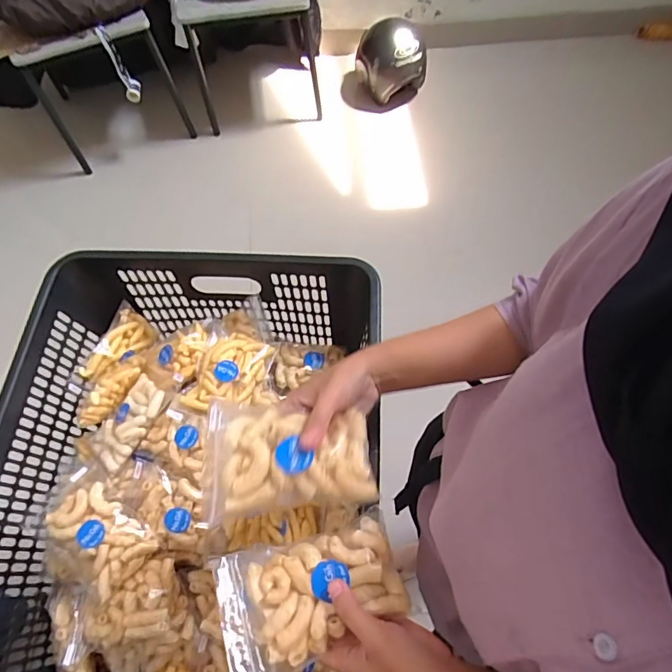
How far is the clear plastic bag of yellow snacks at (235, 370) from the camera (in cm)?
61.0
